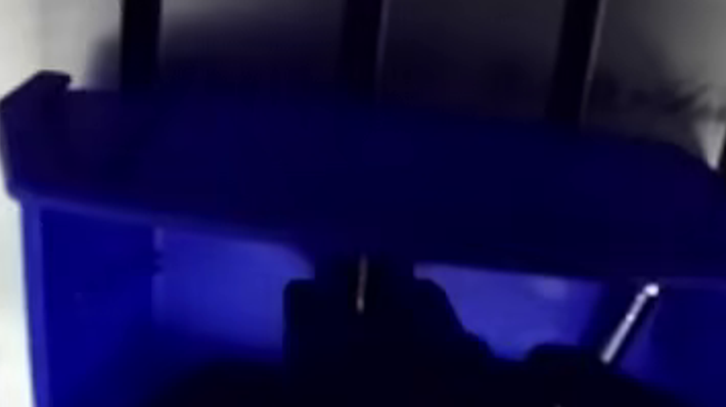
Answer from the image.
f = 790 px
Tell me how much more distant pixel x=99, y=336 is than pixel x=291, y=129. In mm, please. Digits only.
Answer: 30
Tell me how much more distant the shiny bolt at x=632, y=320 is than pixel x=651, y=225. In mm, please. Digits only.
Answer: 61
Tell me how much more distant pixel x=590, y=326 is than pixel x=230, y=31. In mm, please. Digits only.
Answer: 31
What is the true 3D distance from the shiny bolt at x=632, y=320 to pixel x=590, y=326 in mm? Digits only.
Answer: 15
camera to pixel x=479, y=197 longer than camera to pixel x=142, y=338?
Answer: No
What distance is there between pixel x=651, y=225 and pixel x=291, y=129 in mm? Digits only.
Answer: 69
I want to know how far pixel x=142, y=338 is from pixel x=479, y=197. In mm, please. Digits only.
Answer: 106
Kindly provide the distance between pixel x=99, y=336 and pixel x=230, y=31. In mm, please. Digits only.
Answer: 79
